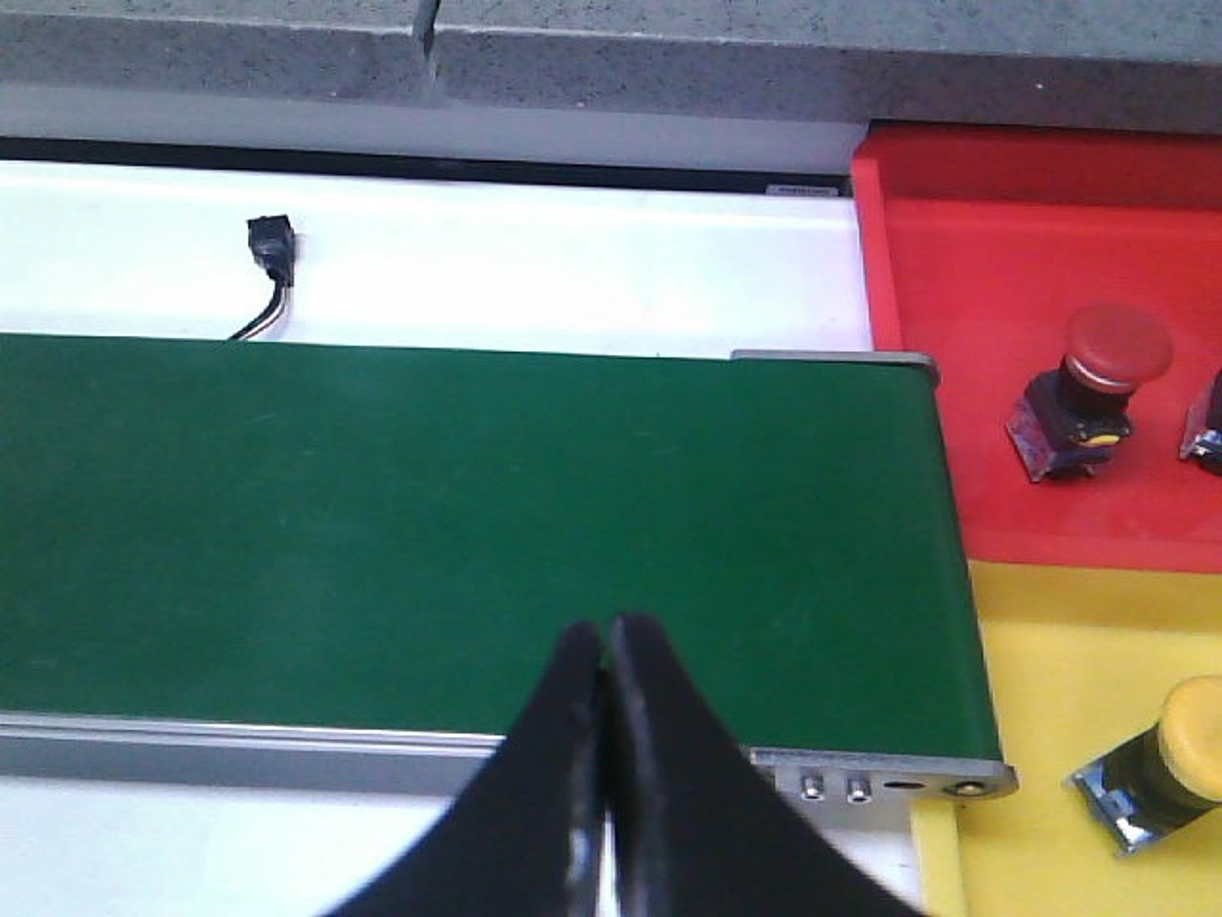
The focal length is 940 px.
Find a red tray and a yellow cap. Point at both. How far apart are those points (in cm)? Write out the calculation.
Red tray: at (995, 230), depth ≈ 49.2 cm
Yellow cap: at (1190, 726), depth ≈ 27.3 cm
Offset across the image ≈ 19.4 cm
Depth offset = 49.2 - 27.3 = 21.9 cm
Straight-line distance = sqrt(offset across the image^2 + depth offset^2) = sqrt(19.4^2 + 21.9^2) = 29.3 cm
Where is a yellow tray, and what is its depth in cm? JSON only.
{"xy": [1089, 648], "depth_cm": 36.3}
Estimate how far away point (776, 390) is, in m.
0.351
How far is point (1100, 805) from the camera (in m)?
0.314
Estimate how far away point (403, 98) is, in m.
0.471
